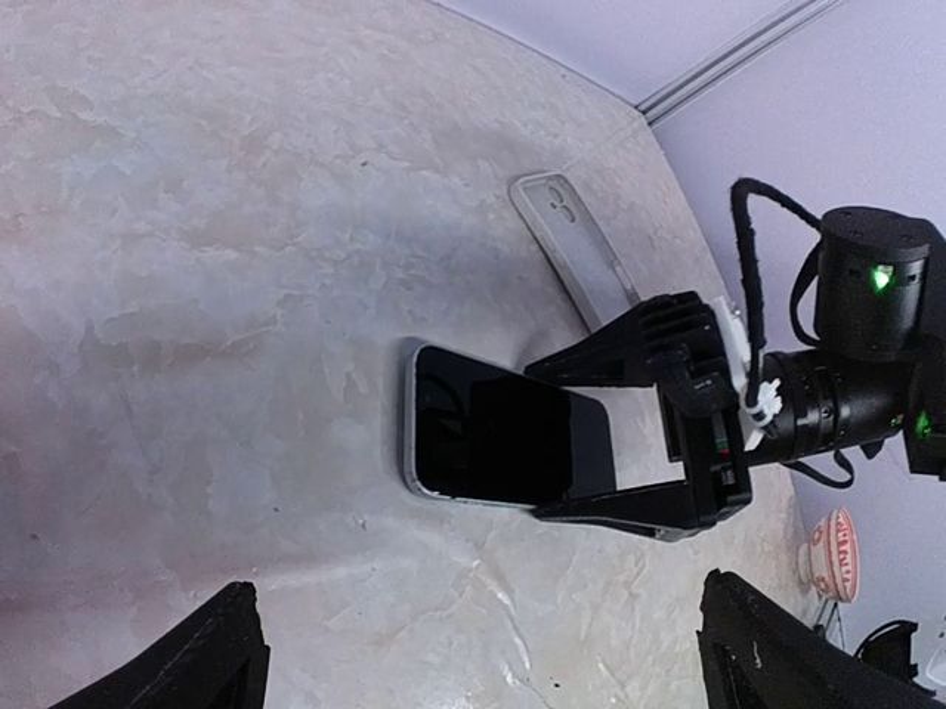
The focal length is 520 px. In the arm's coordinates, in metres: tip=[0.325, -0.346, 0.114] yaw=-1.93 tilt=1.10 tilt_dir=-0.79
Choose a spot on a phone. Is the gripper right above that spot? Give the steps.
Phone: at (494, 436)
Spot straight below the gripper: (293, 605)
Gap right in the image ~ 0.090 m
Gap up in the image ~ 0.084 m
Image right, in the arm's axes = (cos(yaw), sin(yaw)) = (cos(-1.93), sin(-1.93)) = (-0.352, -0.936)
Image up, in the arm's axes = (-sin(yaw), cos(yaw)) = (0.936, -0.352)
Move = gap right * image right + gap up * image up = 0.090 * (-0.352, -0.936) + 0.084 * (0.936, -0.352) = (0.047, -0.114) m
Goal = tip + move = (0.325, -0.346) + (0.047, -0.114) = (0.372, -0.460) m
Distance to move = sqrt(0.047**2 + (-0.114)**2) = 0.123 m
Lined up (within 0.02 m)? 0.123 >= 0.02, so no
